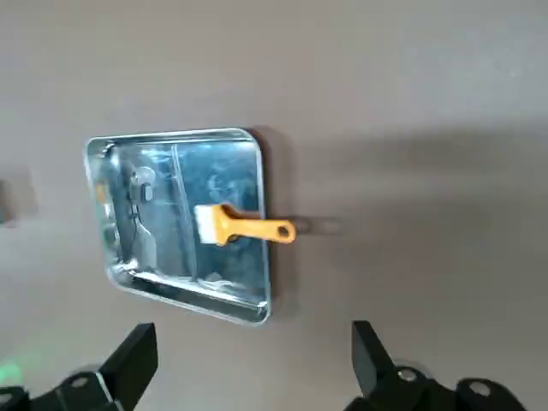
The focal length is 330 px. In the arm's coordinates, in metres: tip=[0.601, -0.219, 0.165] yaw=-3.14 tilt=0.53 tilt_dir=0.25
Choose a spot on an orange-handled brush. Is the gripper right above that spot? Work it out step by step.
Orange-handled brush: at (244, 228)
Where the gripper would land: (357, 230)
Offset right in the picture ≈ -0.105 m
Offset up in the picture ≈ -0.008 m
Picture right, in the arm's axes = (cos(yaw), sin(yaw)) = (cos(-3.14), sin(-3.14)) = (-1.000, -0.002)
Picture up, in the arm's axes = (-sin(yaw), cos(yaw)) = (0.002, -1.000)
Move = offset right * picture right + offset up * picture up = -0.105 * (-1.000, -0.002) + (-0.008) * (0.002, -1.000) = (0.105, 0.008) m
Target = tip + move = (0.601, -0.219) + (0.105, 0.008) = (0.706, -0.211) m
Distance to move = sqrt(0.105^2 + 0.008^2) = 0.105 m
Lined up (within 0.02 m)? 0.105 >= 0.02, so no
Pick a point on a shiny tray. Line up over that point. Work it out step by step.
Shiny tray: at (163, 258)
Where the gripper would land: (357, 230)
Offset right in the picture ≈ -0.249 m
Offset up in the picture ≈ -0.076 m
Picture right, in the arm's axes = (cos(yaw), sin(yaw)) = (cos(-3.14), sin(-3.14)) = (-1.000, -0.002)
Picture up, in the arm's axes = (-sin(yaw), cos(yaw)) = (0.002, -1.000)
Move = offset right * picture right + offset up * picture up = -0.249 * (-1.000, -0.002) + (-0.076) * (0.002, -1.000) = (0.249, 0.076) m
Target = tip + move = (0.601, -0.219) + (0.249, 0.076) = (0.850, -0.143) m
Distance to move = sqrt(0.249^2 + 0.076^2) = 0.260 m
Lined up before the move (within 0.02 m)? 0.260 >= 0.02, so no
